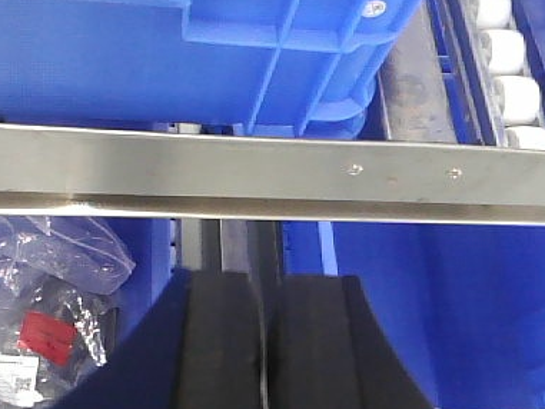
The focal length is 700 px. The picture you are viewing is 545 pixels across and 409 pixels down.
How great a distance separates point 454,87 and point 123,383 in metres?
0.392

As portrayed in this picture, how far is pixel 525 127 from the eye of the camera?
1.335ft

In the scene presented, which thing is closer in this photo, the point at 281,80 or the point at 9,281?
the point at 281,80

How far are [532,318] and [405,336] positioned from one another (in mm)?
154

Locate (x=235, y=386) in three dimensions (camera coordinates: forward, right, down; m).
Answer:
(0.090, -0.005, 0.023)

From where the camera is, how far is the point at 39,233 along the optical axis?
0.735 metres

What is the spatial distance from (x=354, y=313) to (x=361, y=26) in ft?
0.649

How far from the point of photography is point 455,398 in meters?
0.846

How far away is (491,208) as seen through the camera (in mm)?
440

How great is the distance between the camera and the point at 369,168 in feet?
1.212

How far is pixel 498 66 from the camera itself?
0.426 metres

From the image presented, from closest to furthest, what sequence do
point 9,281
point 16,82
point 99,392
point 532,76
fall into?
point 99,392 → point 16,82 → point 532,76 → point 9,281

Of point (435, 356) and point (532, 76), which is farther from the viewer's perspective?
point (435, 356)

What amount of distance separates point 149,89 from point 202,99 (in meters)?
0.025

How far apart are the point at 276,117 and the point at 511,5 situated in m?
0.199

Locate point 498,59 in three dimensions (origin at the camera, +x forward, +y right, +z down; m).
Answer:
(0.426, 0.135, -0.087)

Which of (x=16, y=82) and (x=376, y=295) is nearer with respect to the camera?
(x=16, y=82)

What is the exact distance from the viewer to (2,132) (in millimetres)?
314

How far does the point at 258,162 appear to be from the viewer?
1.158ft

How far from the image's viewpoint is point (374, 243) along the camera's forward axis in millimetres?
923

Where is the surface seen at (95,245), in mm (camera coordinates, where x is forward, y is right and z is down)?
(731, -185, 43)

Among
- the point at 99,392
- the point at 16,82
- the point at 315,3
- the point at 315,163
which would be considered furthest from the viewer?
the point at 315,163

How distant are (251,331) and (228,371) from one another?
0.033 feet
